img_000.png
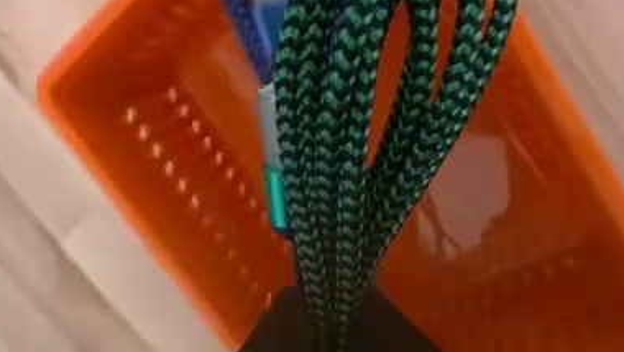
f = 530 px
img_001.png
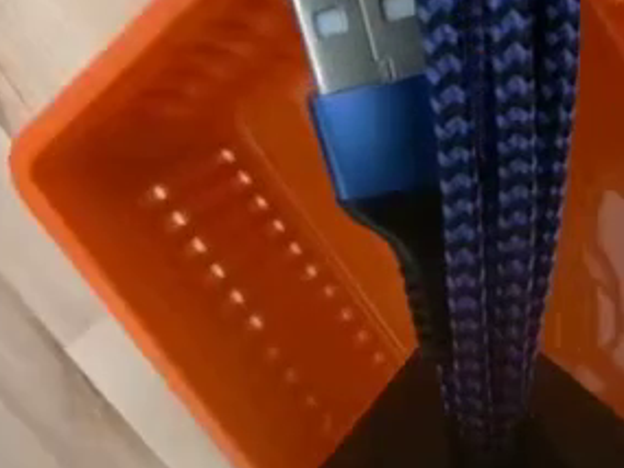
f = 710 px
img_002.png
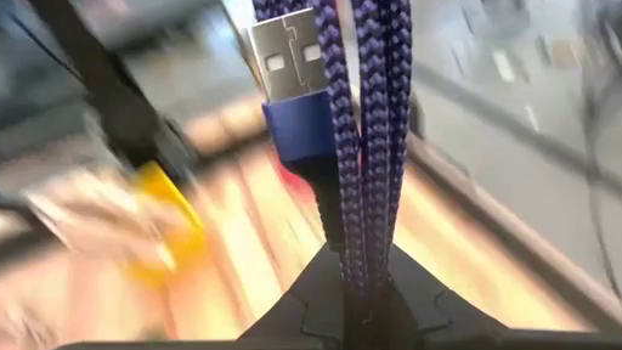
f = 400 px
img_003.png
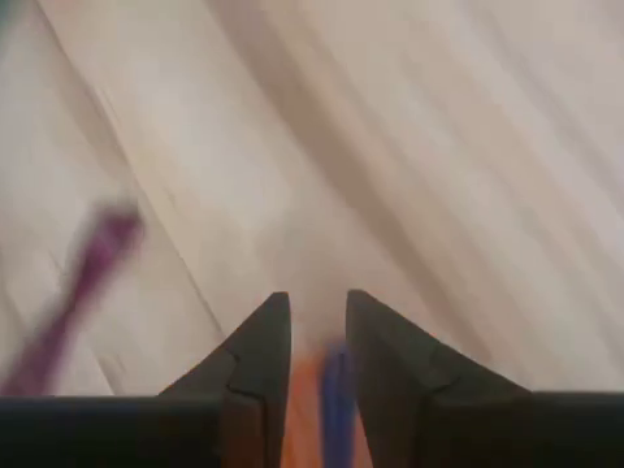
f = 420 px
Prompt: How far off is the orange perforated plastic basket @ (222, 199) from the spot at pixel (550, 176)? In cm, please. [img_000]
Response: 11 centimetres

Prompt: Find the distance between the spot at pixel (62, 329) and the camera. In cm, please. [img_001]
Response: 26 centimetres

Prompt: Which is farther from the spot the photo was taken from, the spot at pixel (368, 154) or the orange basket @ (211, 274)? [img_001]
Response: the orange basket @ (211, 274)

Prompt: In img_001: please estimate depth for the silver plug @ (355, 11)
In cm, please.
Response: 7 centimetres

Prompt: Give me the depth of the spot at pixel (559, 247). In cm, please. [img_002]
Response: 137 centimetres

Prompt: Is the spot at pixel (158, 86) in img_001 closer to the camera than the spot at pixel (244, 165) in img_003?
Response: yes

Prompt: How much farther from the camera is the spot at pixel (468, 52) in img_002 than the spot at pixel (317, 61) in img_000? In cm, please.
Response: 244 centimetres

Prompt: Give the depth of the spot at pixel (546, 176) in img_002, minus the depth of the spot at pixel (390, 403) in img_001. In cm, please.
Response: 154 centimetres

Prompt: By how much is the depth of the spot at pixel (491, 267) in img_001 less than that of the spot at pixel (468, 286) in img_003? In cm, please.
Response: 20 centimetres

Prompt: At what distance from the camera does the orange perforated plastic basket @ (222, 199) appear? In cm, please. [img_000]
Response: 18 centimetres

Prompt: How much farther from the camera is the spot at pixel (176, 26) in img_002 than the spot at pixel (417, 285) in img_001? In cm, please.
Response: 96 centimetres

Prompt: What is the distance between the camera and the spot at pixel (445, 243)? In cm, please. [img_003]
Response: 28 centimetres

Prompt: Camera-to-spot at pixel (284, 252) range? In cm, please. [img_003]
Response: 29 centimetres

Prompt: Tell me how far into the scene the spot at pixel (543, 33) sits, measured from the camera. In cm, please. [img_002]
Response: 251 centimetres

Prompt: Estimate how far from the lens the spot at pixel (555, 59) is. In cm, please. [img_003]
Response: 28 centimetres

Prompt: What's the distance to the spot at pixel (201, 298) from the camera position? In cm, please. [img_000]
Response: 15 centimetres

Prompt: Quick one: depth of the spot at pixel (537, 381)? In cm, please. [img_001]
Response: 9 centimetres

